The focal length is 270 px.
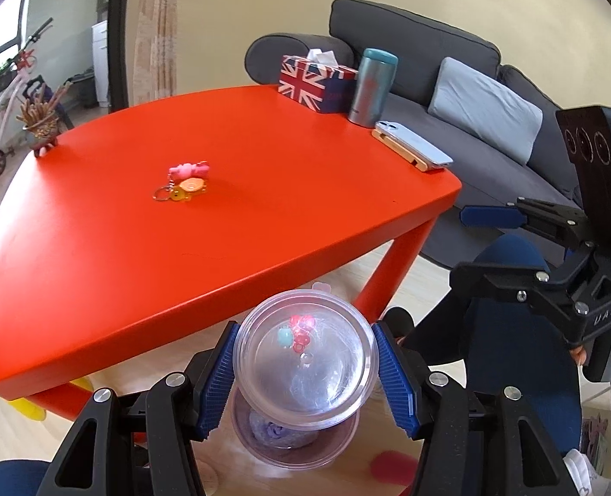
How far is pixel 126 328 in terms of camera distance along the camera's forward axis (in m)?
0.15

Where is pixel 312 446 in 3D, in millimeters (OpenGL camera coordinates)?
(14, -413, -440)

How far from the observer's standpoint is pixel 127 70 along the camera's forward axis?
3.209ft

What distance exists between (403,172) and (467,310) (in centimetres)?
21.9

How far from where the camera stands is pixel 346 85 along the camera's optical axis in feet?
1.49

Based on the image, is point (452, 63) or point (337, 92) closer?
point (337, 92)

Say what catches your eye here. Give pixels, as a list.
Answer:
- clear lidded plastic tub [304,365]

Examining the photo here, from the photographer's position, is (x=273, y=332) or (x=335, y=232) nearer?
(x=273, y=332)

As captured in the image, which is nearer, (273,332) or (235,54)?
(273,332)

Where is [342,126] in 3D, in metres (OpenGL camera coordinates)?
(0.067, 0.226, -0.453)

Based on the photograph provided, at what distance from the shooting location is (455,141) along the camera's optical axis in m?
0.69

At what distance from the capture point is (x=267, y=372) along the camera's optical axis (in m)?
0.10

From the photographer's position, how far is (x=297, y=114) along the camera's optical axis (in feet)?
1.51

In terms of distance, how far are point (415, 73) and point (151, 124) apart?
1.02m

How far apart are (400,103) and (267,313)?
1014mm

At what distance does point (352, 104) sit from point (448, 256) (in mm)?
679

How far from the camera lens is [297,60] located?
46.0cm

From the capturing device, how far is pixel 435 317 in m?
0.39
